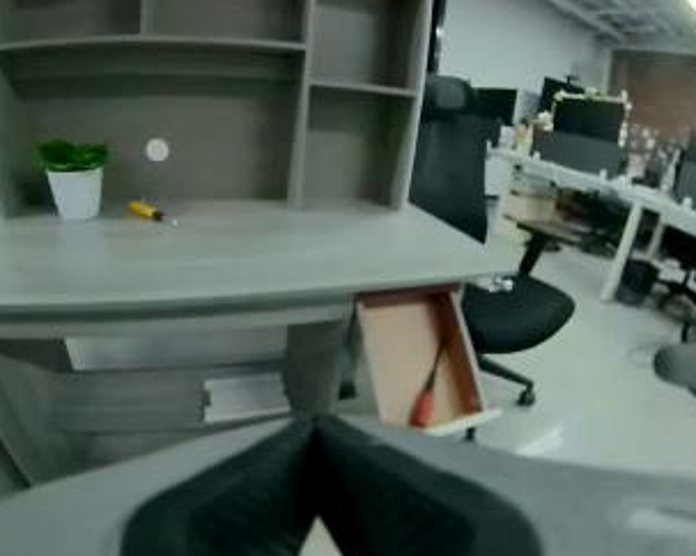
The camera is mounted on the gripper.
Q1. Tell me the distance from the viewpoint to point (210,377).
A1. 81.3 centimeters

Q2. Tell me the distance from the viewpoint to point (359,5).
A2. 67.0 centimeters

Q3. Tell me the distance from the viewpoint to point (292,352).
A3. 87.2 centimeters

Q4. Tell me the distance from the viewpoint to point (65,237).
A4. 46.9 centimeters

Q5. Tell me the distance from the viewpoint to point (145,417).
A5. 69.6 centimeters

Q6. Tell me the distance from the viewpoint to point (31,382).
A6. 54.5 centimeters

